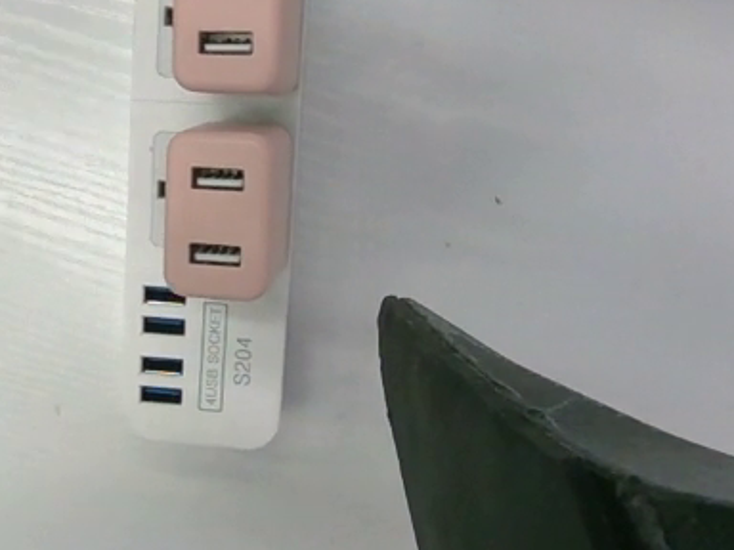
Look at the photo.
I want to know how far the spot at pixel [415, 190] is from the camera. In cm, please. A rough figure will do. About 27cm.
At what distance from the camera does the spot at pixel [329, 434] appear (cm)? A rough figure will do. 29cm from the camera.
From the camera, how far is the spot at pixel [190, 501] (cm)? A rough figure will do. I'd say 29cm.
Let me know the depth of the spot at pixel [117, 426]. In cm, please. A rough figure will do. It's roughly 28cm from the lens.
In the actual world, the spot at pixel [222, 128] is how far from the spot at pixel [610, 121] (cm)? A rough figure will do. approx 13cm
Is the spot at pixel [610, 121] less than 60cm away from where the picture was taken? Yes.
